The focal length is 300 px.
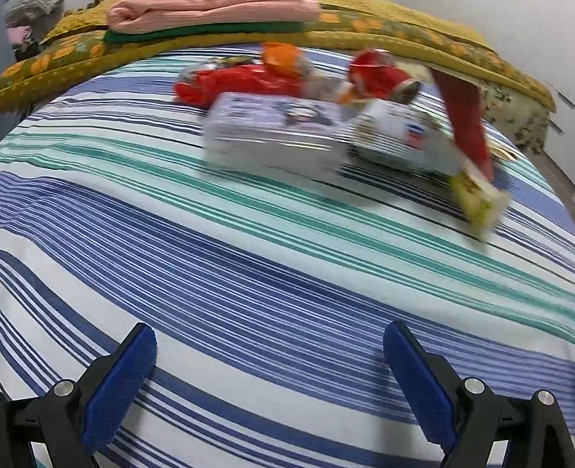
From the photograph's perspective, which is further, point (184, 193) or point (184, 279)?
point (184, 193)

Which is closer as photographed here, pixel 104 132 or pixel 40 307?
pixel 40 307

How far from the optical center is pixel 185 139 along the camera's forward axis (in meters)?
0.21

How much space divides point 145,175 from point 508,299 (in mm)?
252

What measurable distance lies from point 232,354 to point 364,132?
13.5 centimetres

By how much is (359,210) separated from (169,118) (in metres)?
0.18

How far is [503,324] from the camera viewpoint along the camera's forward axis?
13.3cm

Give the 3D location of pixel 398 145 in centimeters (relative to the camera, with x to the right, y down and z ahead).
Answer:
(6.8, -5.4, 16.5)

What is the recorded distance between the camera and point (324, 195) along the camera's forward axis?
7.14 inches

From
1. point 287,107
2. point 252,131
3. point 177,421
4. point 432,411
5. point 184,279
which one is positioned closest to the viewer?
point 432,411

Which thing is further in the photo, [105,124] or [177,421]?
[105,124]

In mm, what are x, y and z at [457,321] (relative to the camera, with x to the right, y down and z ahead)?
(91, 45, 133)

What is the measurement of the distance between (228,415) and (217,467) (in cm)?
2.2

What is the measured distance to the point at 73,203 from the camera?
155 mm

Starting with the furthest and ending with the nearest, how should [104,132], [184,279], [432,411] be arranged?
1. [104,132]
2. [184,279]
3. [432,411]

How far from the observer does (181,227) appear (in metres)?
0.15

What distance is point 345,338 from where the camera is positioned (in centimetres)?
12.3

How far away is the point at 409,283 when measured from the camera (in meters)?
0.15

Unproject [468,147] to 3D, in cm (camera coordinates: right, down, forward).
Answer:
(13.8, -6.7, 18.6)

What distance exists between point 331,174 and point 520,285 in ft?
0.52

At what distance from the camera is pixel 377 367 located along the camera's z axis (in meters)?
0.11

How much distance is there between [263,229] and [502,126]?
1.04 metres

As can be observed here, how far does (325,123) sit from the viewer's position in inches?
7.00
